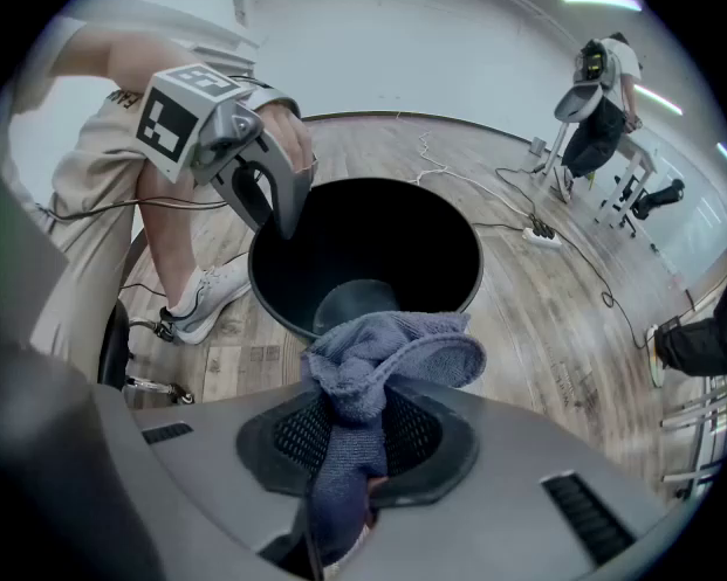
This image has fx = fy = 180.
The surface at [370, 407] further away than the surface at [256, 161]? Nope
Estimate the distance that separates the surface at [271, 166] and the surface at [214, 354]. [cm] 42.1
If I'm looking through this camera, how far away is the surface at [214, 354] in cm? 32.6
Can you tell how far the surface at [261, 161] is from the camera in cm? 12.4
